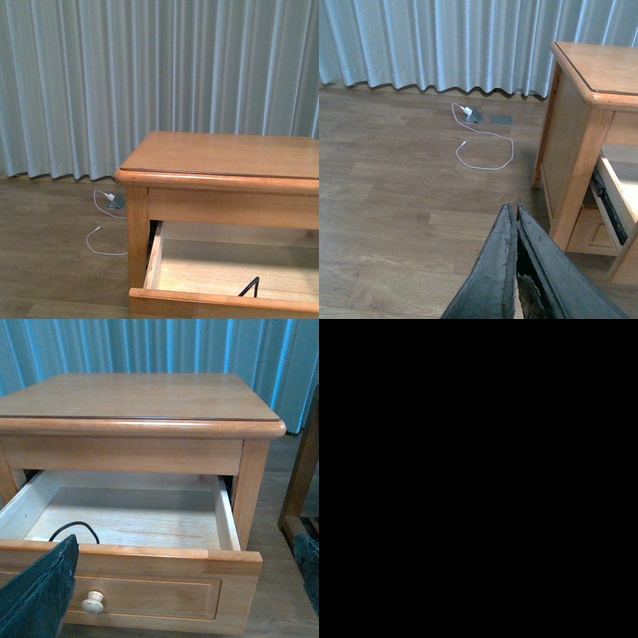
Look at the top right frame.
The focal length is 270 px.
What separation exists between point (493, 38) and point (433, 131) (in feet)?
2.233

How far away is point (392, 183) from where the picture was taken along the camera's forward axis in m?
1.009

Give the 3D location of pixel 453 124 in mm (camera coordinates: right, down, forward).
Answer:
(-126, -179, 1410)

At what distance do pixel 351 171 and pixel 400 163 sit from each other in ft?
0.612

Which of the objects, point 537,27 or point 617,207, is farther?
point 537,27

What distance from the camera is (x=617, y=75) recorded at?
1.590 ft

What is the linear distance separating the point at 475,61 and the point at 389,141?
2.518ft

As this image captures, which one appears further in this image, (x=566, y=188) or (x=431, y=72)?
(x=431, y=72)

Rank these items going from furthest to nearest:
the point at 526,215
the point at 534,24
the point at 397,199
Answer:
the point at 534,24
the point at 397,199
the point at 526,215

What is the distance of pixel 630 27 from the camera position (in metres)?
1.462

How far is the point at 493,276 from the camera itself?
0.220ft

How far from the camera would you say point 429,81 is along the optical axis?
69.11 inches

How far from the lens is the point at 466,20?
4.964 ft

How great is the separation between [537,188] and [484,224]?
10.62 inches

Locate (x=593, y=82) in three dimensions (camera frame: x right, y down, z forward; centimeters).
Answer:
(18.8, -12.6, 44.3)

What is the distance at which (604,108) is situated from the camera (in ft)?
1.361

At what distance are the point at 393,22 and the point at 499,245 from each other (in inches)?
69.40

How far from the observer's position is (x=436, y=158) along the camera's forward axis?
3.782 ft

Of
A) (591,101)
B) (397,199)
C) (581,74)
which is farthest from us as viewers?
(397,199)

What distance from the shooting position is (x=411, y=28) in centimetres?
157.2

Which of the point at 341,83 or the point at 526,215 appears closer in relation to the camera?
the point at 526,215

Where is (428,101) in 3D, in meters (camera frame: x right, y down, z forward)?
(-0.300, -0.350, 1.649)

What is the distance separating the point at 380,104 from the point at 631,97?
1.436 meters
